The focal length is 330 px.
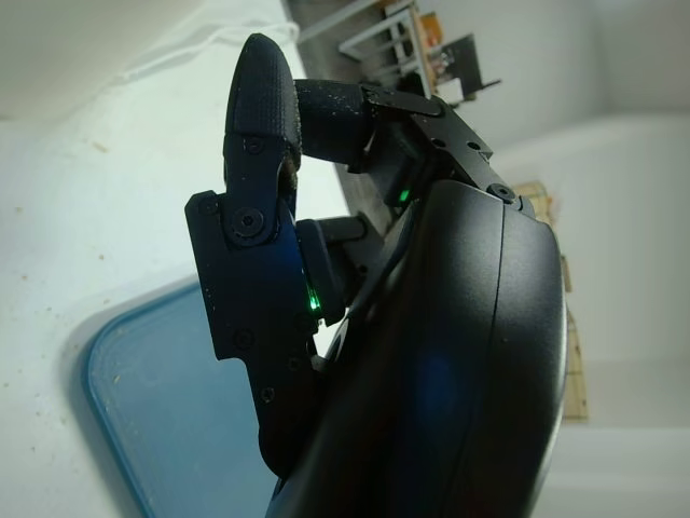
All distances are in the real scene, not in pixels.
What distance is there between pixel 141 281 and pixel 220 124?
197 millimetres

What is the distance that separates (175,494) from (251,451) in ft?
0.235

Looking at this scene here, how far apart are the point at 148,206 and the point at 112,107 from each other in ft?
0.253

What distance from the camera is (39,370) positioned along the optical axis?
0.170 metres

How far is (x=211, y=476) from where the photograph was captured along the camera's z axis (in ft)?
0.787

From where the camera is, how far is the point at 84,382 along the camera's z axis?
0.606 feet

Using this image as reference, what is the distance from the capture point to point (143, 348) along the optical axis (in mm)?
218

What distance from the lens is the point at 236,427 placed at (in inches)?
10.54

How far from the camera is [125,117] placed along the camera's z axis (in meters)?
0.247

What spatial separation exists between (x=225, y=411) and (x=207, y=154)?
0.234 m

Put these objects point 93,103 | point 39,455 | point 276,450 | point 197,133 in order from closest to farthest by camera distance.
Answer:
point 276,450 → point 39,455 → point 93,103 → point 197,133

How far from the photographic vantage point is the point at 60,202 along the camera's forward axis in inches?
7.71

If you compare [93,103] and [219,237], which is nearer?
[219,237]

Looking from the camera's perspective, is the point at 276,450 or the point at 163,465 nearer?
the point at 276,450

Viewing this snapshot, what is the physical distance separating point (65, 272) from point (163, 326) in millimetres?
70

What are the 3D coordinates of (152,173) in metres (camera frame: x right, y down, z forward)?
(-0.146, -0.065, 0.258)

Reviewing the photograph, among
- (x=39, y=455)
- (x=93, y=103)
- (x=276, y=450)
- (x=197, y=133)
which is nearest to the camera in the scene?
(x=276, y=450)

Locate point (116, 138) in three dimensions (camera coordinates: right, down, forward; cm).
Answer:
(-16.1, -8.6, 23.8)

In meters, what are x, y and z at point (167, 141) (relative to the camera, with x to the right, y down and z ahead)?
(-0.144, -0.097, 0.278)

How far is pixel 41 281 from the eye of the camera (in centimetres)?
18.0

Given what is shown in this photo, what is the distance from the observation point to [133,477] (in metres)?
0.194

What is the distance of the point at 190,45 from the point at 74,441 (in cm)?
35.4
